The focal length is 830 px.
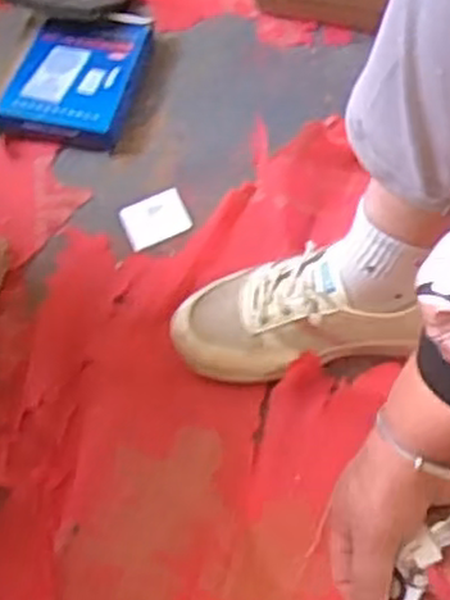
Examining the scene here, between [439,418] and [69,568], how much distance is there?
0.33 metres

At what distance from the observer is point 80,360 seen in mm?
698

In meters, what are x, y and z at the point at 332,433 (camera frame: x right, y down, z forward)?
(0.082, 0.100, 0.640)

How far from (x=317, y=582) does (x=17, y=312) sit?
0.33m

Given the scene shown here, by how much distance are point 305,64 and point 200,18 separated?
129mm

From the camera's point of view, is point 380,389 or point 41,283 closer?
point 380,389

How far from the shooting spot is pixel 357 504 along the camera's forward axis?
0.48 meters

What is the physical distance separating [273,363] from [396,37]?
29.5 centimetres

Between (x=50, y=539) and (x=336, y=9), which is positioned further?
(x=336, y=9)

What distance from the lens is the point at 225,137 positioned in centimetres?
79.5

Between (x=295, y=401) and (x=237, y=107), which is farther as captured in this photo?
(x=237, y=107)

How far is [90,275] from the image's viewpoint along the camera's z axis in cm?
74.0

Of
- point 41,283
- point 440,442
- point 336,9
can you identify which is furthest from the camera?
point 336,9

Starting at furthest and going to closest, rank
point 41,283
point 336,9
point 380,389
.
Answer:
point 336,9, point 41,283, point 380,389

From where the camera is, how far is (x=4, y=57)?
879mm

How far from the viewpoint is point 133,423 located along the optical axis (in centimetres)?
68.2

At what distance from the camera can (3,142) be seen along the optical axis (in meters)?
0.82

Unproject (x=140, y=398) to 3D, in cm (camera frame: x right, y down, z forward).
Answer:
(-6.8, 7.8, 68.9)

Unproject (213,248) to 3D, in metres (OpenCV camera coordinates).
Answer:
(-0.010, -0.047, 0.750)

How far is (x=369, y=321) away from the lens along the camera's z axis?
631 millimetres

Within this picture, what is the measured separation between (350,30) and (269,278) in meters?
0.33

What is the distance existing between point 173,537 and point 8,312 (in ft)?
0.80

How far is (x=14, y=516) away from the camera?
0.65 m
